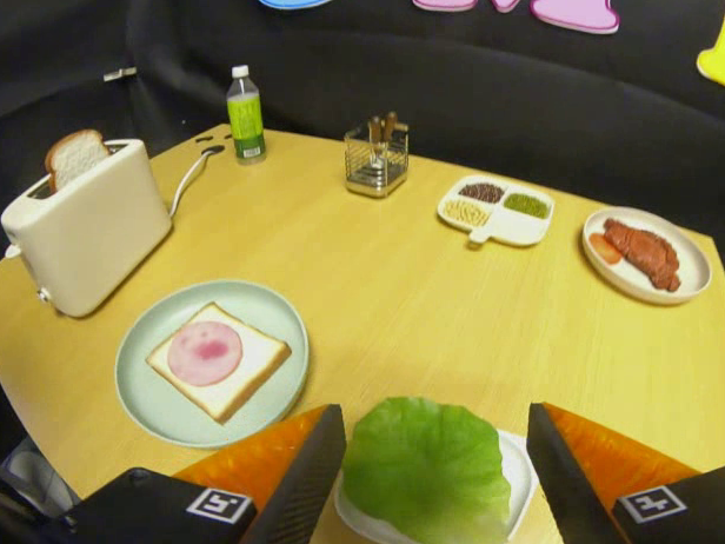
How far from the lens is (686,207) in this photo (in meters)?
0.516

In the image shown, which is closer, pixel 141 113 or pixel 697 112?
pixel 697 112

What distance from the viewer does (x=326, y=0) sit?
0.571 metres

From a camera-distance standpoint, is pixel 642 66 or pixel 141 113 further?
pixel 141 113

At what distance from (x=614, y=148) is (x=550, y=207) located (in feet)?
0.663

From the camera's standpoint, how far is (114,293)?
44.2cm

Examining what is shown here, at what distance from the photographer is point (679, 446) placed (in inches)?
8.93

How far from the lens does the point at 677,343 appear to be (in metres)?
0.314

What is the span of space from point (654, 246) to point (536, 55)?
1.301 feet

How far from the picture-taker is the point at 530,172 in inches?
25.11

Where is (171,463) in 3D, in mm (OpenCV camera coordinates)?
(-185, 194, 276)

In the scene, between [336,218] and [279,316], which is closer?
[279,316]

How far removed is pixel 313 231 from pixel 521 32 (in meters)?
0.489

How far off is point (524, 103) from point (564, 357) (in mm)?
488

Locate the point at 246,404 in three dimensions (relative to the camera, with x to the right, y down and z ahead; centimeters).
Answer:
(-10.8, 13.2, 31.5)

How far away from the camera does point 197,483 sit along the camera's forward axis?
0.087 metres

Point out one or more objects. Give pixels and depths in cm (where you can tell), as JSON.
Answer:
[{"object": "cream toaster", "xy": [90, 231]}, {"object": "small white tray", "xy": [513, 479]}, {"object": "green lettuce leaf", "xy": [427, 472]}, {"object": "pale green plate", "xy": [154, 396], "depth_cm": 31.2}, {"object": "wooden tabletop", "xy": [411, 312], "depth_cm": 40.5}, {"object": "green-labelled bottle", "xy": [247, 114], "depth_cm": 63.6}]

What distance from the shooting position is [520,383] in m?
0.319
